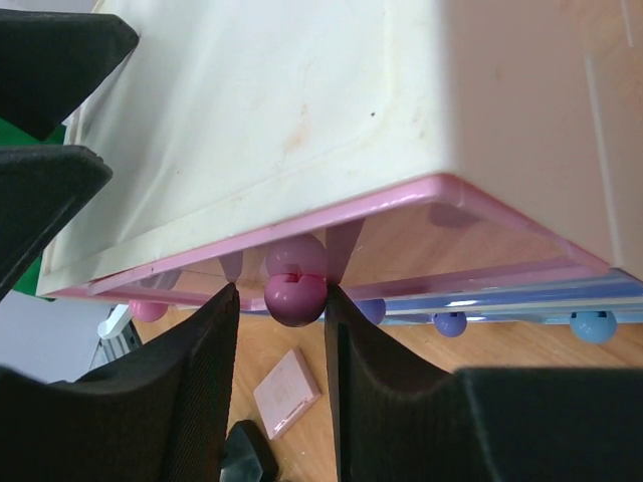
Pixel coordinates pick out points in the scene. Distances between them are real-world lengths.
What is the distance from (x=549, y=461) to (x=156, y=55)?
17.6cm

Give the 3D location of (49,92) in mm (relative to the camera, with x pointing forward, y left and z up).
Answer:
(187, 122, 67)

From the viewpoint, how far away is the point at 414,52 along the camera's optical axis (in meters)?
0.076

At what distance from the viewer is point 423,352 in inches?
12.68

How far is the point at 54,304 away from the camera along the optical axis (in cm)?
73.0

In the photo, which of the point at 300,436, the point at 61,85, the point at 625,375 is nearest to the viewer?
the point at 625,375

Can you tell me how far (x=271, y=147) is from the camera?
101 millimetres

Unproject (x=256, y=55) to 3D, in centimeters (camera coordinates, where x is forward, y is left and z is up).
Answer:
(11.3, 1.7, 4.9)

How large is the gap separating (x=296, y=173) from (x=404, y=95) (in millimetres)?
28

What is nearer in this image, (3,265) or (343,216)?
(343,216)

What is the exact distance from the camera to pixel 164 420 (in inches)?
2.45

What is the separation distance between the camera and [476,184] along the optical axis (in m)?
0.074

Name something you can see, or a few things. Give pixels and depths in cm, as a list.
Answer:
- pink knob (295, 298): 13.8 cm

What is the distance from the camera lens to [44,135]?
20.1 centimetres

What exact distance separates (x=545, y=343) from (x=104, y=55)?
0.921ft

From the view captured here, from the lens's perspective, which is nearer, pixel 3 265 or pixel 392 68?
pixel 392 68

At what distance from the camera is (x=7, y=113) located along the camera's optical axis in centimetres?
19.0

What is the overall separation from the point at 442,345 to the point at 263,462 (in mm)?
211
